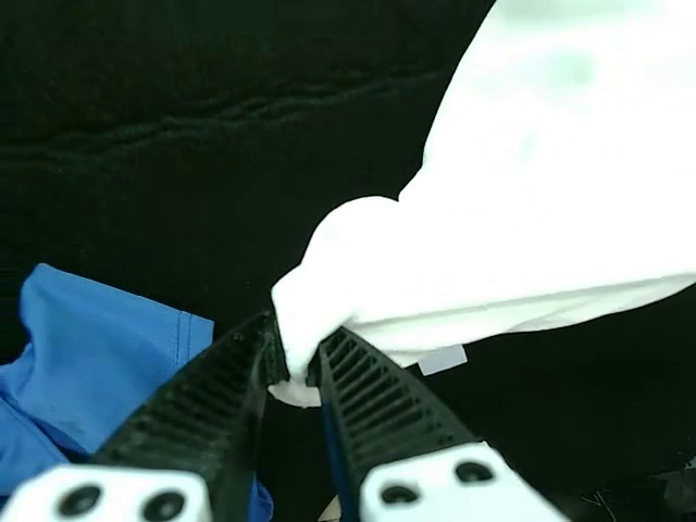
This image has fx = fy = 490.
If you stretched a string from the point at column 399, row 150 straight to the point at column 358, row 60, how long would it be?
about 1.8in

the point at column 647, row 467 vs the point at column 383, row 400, which is further away
the point at column 647, row 467

Estimate the distance from the camera to the point at column 385, row 468.
about 3.2in

Please report the distance between the lens and the point at column 399, row 150.
about 9.3in

What's the distance from my viewpoint to the point at column 369, row 364?
about 4.4in

Work out how far the point at column 383, row 400 is from the point at column 265, row 182.
about 6.7in

The point at column 265, row 182 — depth?
about 9.9in

